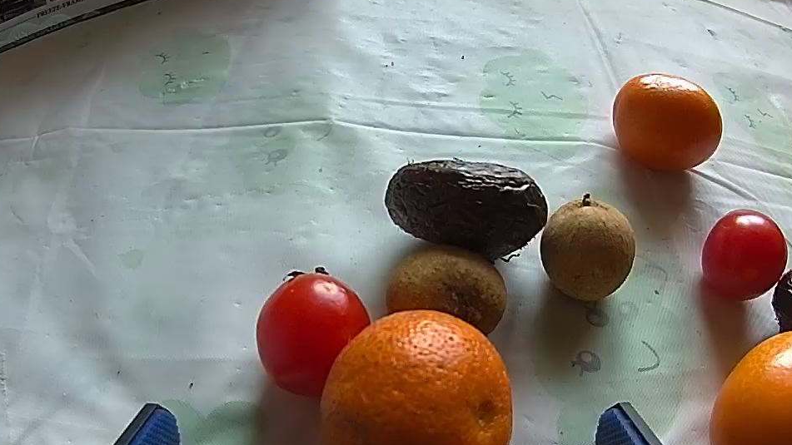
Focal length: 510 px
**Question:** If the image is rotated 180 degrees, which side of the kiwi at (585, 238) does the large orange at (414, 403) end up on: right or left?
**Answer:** right

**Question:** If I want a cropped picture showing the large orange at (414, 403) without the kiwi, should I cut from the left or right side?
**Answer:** right

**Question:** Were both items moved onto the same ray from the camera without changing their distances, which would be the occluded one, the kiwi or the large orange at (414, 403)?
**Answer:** the kiwi

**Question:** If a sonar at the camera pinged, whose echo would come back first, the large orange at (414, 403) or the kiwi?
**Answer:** the large orange

